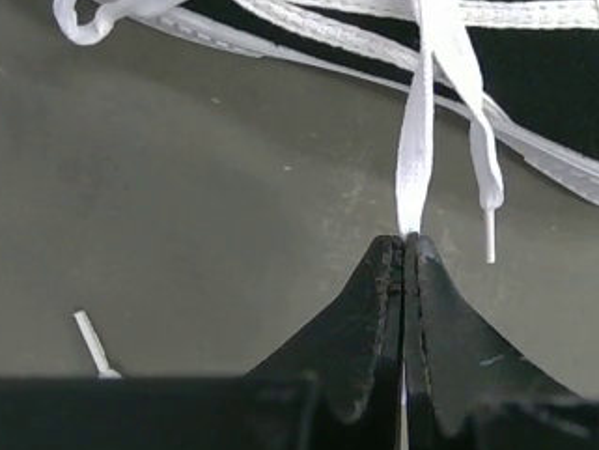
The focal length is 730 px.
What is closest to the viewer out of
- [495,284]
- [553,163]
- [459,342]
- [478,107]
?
[459,342]

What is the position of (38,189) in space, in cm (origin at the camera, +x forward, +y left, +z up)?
(20.4, 6.9, 1.0)

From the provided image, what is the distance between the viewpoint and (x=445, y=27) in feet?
0.472

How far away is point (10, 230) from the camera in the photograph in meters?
0.204

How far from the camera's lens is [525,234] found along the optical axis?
8.89 inches

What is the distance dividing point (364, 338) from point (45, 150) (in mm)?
137

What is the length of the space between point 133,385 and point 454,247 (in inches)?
7.61

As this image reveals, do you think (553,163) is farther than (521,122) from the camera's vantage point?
Yes

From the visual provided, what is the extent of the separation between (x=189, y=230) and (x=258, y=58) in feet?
0.171

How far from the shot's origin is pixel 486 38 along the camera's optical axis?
150 mm

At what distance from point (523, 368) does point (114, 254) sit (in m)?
0.146

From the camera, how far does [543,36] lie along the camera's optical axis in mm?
144

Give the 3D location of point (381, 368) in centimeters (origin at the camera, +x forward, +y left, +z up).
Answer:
(8.4, -1.0, -1.6)

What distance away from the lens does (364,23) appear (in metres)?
0.156

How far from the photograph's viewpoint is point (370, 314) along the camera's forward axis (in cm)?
10.3

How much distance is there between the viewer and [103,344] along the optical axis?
0.210 meters

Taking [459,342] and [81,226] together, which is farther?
[81,226]

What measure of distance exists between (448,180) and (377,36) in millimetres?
75

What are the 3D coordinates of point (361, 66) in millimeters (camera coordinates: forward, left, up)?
(169, -14, 37)

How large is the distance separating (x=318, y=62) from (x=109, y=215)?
0.237 ft

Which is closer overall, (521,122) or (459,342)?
(459,342)

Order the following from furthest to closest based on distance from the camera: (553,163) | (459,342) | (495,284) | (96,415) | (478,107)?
(495,284), (553,163), (478,107), (459,342), (96,415)

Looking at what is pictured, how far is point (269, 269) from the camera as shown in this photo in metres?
0.215
